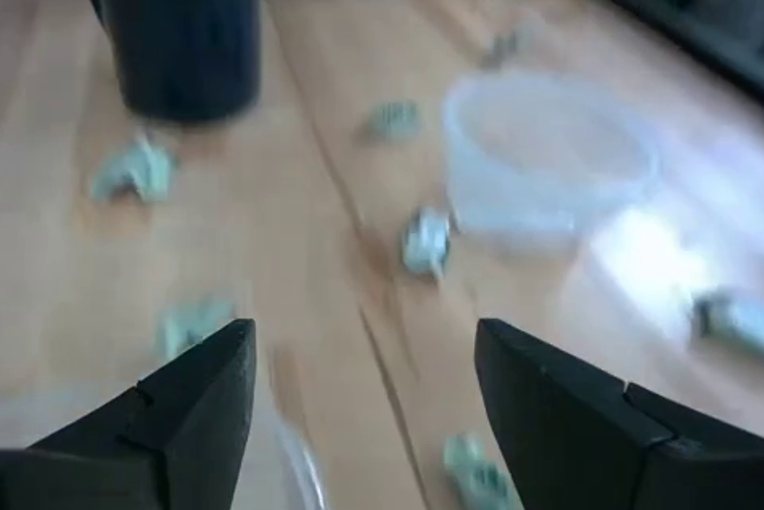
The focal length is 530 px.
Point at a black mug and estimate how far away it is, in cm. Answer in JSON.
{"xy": [179, 16], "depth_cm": 26.8}
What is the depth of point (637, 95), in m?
0.40
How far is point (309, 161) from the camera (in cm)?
30.7
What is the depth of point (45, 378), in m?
0.20
